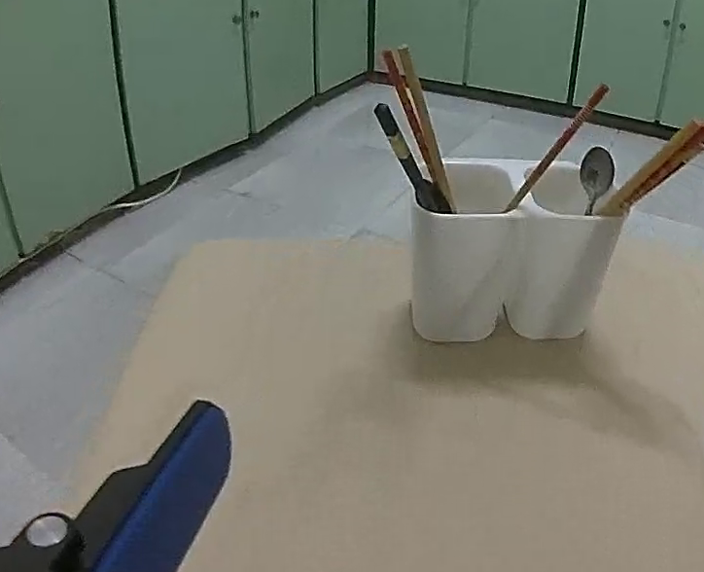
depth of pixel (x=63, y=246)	155.7 centimeters
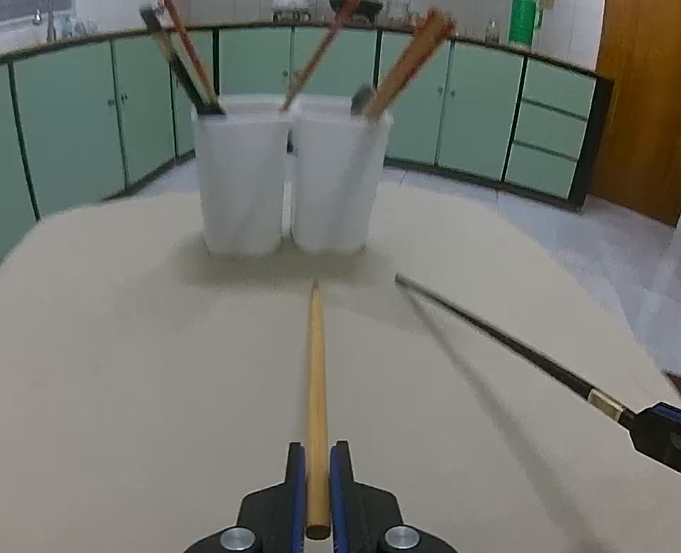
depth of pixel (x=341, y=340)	27.9 centimeters
